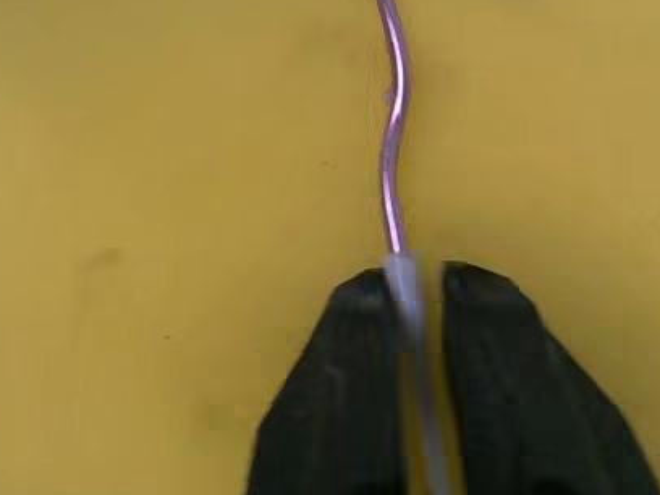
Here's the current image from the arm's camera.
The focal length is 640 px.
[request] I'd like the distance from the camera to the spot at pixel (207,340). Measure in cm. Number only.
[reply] 10.2
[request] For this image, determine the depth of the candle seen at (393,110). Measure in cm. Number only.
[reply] 11.1
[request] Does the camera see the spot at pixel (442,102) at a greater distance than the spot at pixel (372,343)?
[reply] yes
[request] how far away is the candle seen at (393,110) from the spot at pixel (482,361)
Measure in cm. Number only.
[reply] 5.3
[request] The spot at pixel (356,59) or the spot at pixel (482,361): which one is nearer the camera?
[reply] spot at pixel (482,361)
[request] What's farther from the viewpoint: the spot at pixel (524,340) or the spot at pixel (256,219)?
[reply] spot at pixel (256,219)
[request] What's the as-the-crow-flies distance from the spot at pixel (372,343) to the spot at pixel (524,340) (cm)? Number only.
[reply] 1.9
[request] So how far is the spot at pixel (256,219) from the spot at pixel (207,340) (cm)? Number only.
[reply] 2.1
